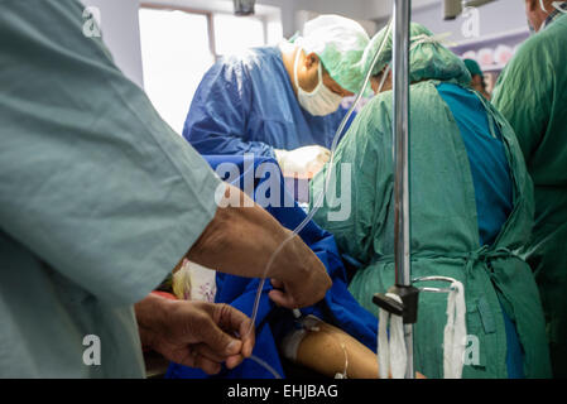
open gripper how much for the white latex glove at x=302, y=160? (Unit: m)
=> 0.09 m
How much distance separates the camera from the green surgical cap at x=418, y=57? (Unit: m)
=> 1.50 m
